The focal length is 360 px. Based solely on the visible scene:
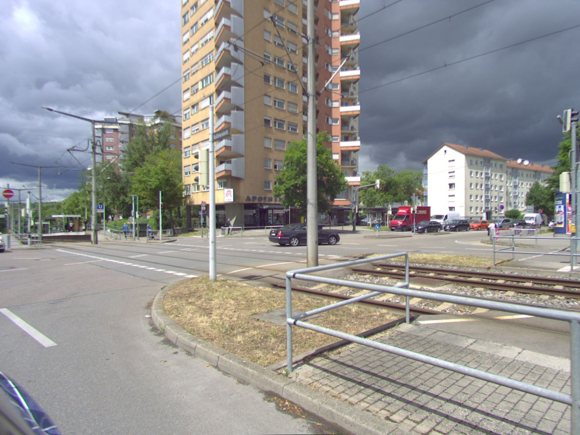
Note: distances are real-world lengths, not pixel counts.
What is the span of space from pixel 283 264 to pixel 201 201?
4023 cm

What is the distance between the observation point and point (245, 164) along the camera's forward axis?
1800 inches

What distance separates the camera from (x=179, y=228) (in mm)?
65731

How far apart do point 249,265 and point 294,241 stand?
32.2ft

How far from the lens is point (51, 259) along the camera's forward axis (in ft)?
55.3

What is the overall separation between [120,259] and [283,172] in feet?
91.0

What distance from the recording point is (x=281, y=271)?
1077 cm

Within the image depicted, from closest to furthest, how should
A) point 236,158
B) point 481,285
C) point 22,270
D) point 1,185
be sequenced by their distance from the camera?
1. point 481,285
2. point 22,270
3. point 1,185
4. point 236,158

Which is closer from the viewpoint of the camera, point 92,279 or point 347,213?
point 92,279

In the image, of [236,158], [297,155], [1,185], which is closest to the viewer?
[1,185]

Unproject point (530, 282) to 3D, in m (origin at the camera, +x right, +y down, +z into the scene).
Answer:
(6.18, 1.61, 9.01)

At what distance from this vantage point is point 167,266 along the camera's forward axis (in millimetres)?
12793

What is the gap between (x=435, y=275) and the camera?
418 inches

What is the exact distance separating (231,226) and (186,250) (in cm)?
2394

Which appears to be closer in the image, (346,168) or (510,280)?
(510,280)

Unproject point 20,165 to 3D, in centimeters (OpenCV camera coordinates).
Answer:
(-3464, -658, 4823)

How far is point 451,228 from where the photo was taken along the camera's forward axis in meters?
45.9

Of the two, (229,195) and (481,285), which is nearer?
(481,285)

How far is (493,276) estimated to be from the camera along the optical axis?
383 inches

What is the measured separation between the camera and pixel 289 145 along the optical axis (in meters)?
41.4

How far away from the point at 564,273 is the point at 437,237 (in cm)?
2793

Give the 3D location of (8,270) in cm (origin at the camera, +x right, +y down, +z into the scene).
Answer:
(-929, 170, 1240)

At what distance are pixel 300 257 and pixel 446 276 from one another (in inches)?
242
